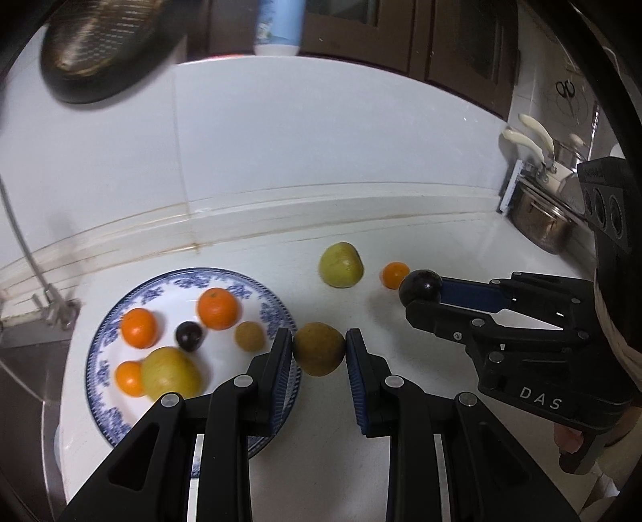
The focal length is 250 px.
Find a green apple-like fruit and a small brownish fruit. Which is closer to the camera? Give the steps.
Green apple-like fruit: at (341, 265), depth ~ 25.1 cm
Small brownish fruit: at (250, 335), depth ~ 19.9 cm
Comparison: 19.9 < 25.1
Closer: small brownish fruit
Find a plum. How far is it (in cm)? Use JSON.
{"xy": [419, 287], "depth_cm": 14.6}
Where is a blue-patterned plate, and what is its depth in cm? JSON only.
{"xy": [265, 299], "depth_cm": 24.0}
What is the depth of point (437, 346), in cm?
22.4
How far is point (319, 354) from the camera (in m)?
0.111
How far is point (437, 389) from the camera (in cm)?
18.8
